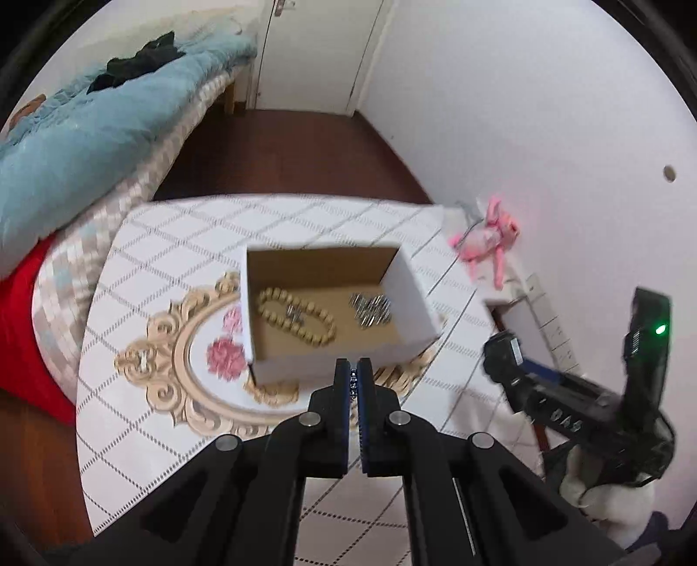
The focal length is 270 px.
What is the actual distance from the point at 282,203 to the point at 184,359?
0.275 meters

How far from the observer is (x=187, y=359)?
23.1 centimetres

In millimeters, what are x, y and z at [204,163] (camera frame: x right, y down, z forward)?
(-771, -697, 1120)

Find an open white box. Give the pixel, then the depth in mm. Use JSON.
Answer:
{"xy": [330, 304], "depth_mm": 314}

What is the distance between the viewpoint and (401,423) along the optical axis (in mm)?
75

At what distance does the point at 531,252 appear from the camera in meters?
0.746

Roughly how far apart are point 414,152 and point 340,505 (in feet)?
5.135

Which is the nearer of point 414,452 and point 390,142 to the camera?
point 414,452

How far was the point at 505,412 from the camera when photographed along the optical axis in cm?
28.9

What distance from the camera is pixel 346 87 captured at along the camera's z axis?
171.9 centimetres

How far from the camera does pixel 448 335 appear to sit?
336 millimetres

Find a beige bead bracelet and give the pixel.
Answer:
[297, 316]

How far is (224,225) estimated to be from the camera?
0.342 metres

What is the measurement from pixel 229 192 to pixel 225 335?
3.318 ft

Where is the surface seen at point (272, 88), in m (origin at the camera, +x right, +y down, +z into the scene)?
(-0.620, -1.646, 1.573)

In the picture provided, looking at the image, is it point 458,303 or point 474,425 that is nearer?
point 474,425

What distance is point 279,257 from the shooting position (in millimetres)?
265

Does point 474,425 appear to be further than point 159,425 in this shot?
Yes

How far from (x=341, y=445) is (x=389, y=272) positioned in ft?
0.885
